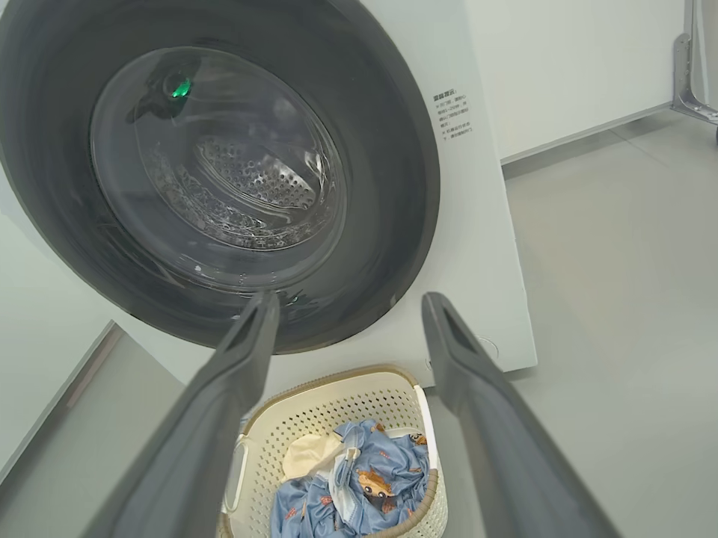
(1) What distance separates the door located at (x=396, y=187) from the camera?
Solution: 36.7 cm.
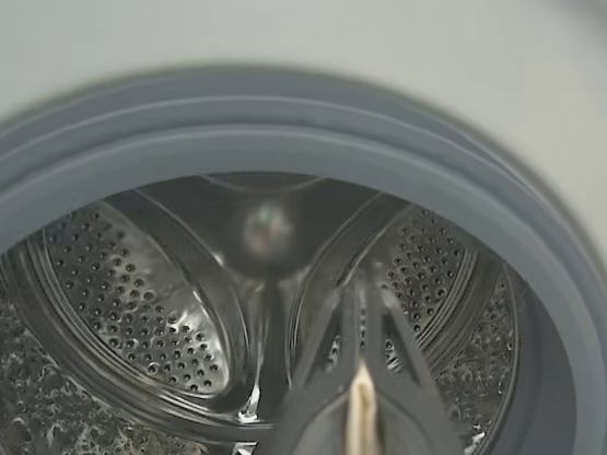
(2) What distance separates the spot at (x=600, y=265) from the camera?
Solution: 20.3 cm.
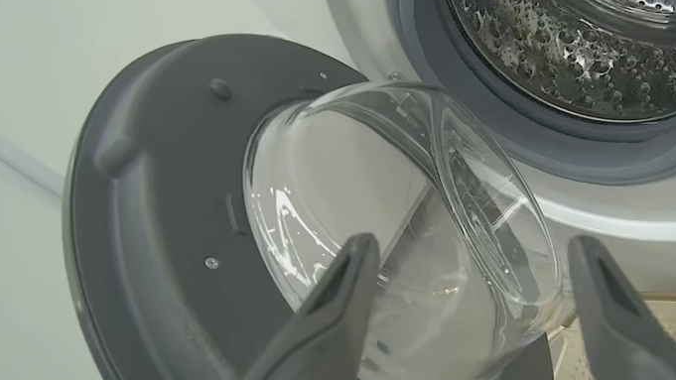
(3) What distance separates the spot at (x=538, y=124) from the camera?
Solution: 53.1 cm.
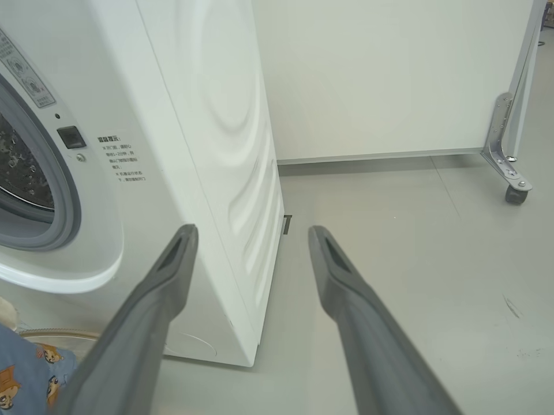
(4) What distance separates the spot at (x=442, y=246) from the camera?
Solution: 67.4 cm.
